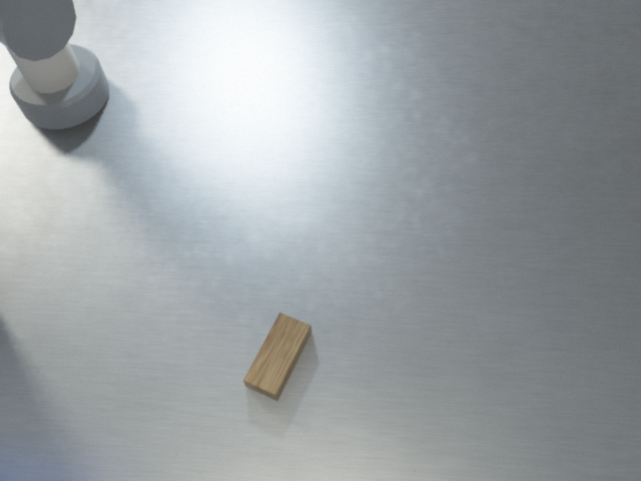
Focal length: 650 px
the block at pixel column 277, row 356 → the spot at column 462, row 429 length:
14.9cm
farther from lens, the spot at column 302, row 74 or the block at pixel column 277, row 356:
the spot at column 302, row 74
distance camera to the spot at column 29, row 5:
54.6cm
